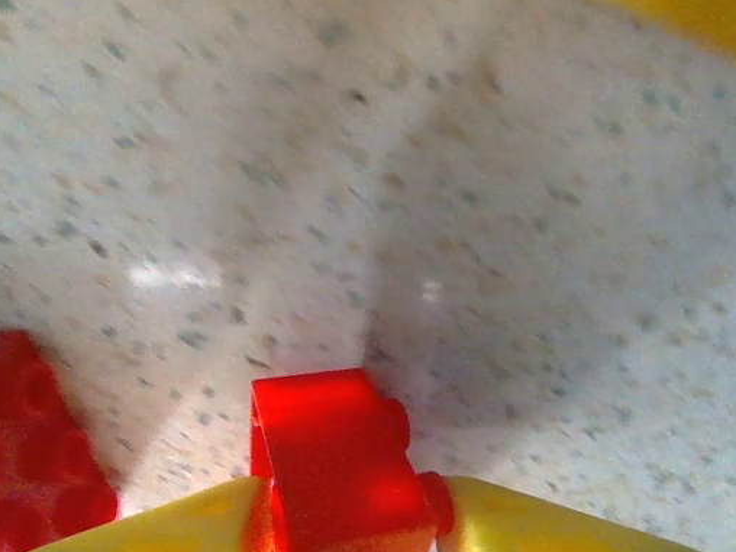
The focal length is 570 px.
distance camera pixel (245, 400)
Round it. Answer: That's 10 cm.
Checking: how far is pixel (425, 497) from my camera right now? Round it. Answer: Somewhere near 8 cm.
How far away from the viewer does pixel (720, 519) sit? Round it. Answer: Its depth is about 11 cm.
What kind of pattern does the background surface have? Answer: It is pale with small grey, greenish and tan speckles scattered across it.
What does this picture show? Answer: A red toy brick is held between two yellow gripper fingers over a pale speckled surface, with another red studded piece at the left edge.
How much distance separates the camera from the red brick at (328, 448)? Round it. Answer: Somewhere near 9 cm.
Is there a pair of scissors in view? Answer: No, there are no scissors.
